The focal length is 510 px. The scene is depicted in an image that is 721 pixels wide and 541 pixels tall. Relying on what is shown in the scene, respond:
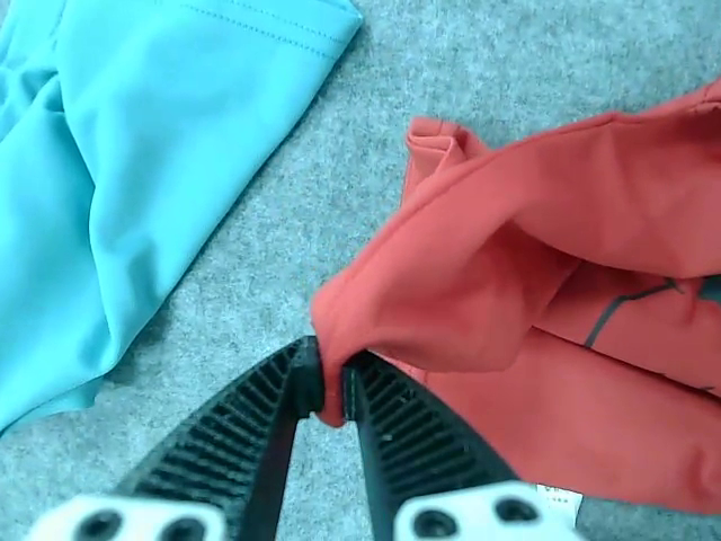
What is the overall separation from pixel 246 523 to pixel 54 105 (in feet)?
0.61

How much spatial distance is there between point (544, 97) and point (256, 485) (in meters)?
0.18

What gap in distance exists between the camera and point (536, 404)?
180mm

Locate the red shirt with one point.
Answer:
[541, 247]

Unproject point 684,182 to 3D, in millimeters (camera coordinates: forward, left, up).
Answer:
(151, -99, 24)

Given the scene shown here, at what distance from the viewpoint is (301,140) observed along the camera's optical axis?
0.21m

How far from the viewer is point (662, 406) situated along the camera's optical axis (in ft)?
0.57

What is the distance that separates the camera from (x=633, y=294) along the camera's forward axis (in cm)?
17.6

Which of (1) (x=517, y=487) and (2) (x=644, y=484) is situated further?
(2) (x=644, y=484)

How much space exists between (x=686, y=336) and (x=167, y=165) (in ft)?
0.65

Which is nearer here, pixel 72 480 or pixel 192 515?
pixel 192 515

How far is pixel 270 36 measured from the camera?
7.77 inches

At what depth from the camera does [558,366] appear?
18.0 centimetres

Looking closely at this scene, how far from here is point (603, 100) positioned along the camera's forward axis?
0.20 metres

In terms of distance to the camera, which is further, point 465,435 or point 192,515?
point 465,435

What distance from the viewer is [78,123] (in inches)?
7.70

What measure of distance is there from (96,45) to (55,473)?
18.1 cm

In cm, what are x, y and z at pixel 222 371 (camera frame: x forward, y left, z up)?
(21.6, 5.3, -4.5)
